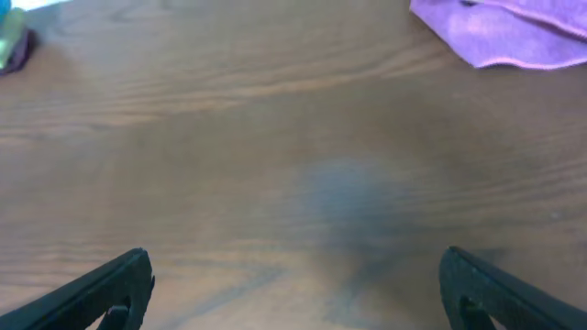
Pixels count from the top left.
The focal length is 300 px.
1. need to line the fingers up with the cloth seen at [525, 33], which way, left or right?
My answer: right.
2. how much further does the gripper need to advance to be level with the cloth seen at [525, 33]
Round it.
9 inches or so.
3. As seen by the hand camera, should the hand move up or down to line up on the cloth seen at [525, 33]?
I'd say up.
